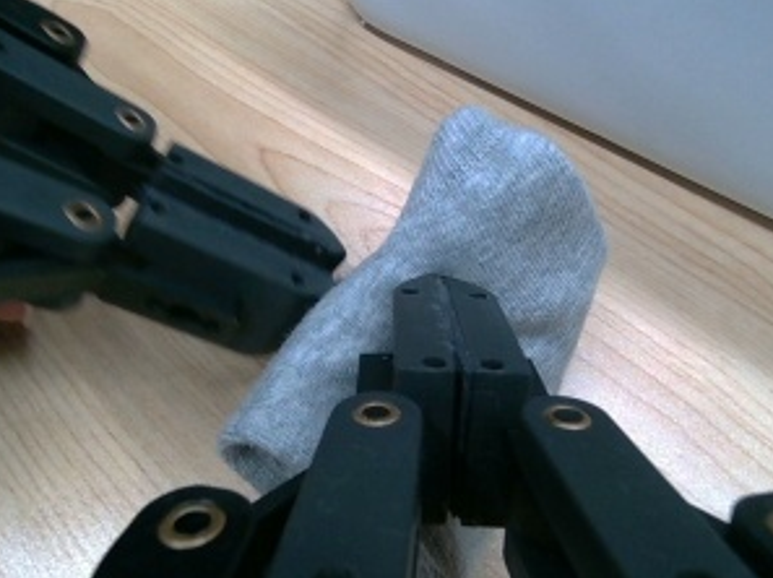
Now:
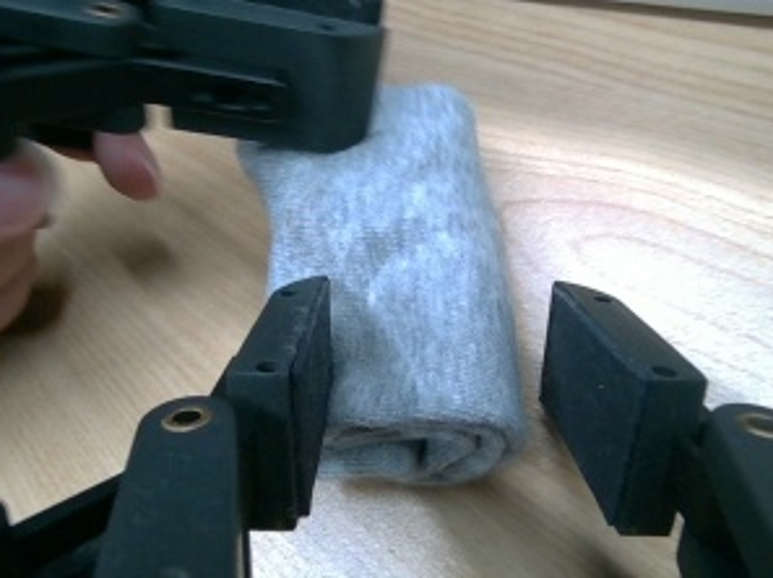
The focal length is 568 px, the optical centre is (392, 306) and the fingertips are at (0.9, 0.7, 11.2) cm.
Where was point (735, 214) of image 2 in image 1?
[658, 353]
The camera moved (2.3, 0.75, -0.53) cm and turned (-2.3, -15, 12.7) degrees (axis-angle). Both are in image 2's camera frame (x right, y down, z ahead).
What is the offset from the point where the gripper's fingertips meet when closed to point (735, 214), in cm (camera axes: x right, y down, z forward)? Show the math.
Same point in image 1: (658, 353)
Lens distortion: small
Without the rotation = (658, 353) rotated by (2.3, 15, -12.7) degrees = (871, 248)
Disparity in x = 871 - 735 = 136 px
Pixels from centre = 871 - 392 = 479 px
Depth = (focal length × move right - pixels from centre × move ahead) / disparity = (568 × 2.3 - 479 × (-0.53)) / 136 = (1306.4 - (-253.87)) / 136 = 1560.27 / 136 = 11.5 cm
Right of the camera = (x - centre x) × depth / focal length = (735 - 392) × 11.5 / 568 = 6.9 cm
Down from the camera = (y - centre y) × depth / focal length = (214 - 306) × 11.5 / 568 = -1.9 cm
From the fingertips = (right, down, depth) - fingertips = (6.9, -1.9, 11.5) - (0.9, 0.7, 11.2) = (6.0, -2.6, 0.3) cm
Between the fingers? no
